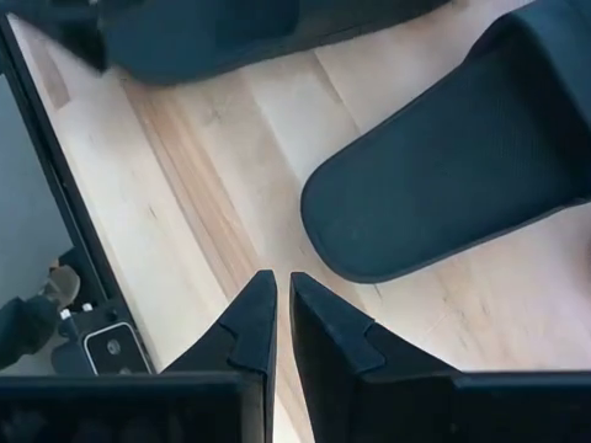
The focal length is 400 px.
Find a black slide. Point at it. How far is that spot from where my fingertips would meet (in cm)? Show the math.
Where the fingertips would meet: at (291, 288), depth: about 10.9 cm
Black slide: at (518, 139), depth: about 19.5 cm
Forward = object depth - fingertip depth = 19.5 - 10.9 = 8.6 cm
Right of the fingertips: about 12.0 cm
Down from the fingertips: about -5.8 cm
Total distance = sqrt(forward^2 + right^2 + down^2) = sqrt(8.6^2 + 12.0^2 + (-5.8)^2) = 15.9 cm
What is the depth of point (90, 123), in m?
0.288
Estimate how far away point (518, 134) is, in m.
0.195
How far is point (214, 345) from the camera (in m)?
0.067
